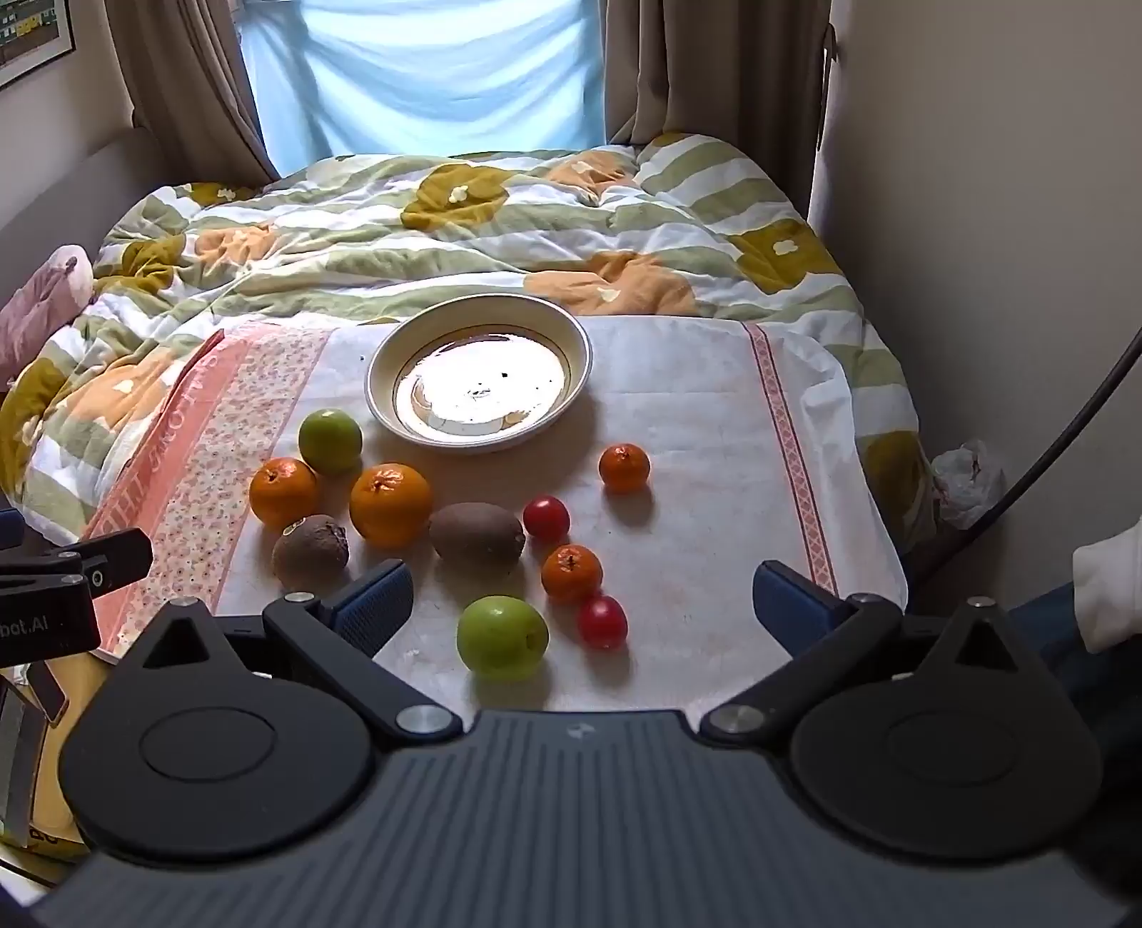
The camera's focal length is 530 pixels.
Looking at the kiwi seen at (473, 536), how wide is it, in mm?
about 47 mm
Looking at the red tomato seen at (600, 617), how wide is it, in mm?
about 29 mm
